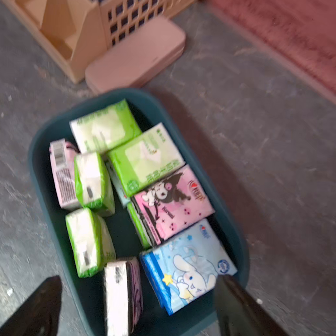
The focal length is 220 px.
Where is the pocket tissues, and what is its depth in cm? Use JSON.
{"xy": [146, 172], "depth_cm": 23.9}
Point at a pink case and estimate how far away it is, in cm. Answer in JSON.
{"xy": [137, 53], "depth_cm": 33.2}
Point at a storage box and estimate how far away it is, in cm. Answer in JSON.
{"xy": [120, 94], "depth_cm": 26.9}
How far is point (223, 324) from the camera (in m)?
0.093
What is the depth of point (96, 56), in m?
0.336
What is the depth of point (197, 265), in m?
0.205
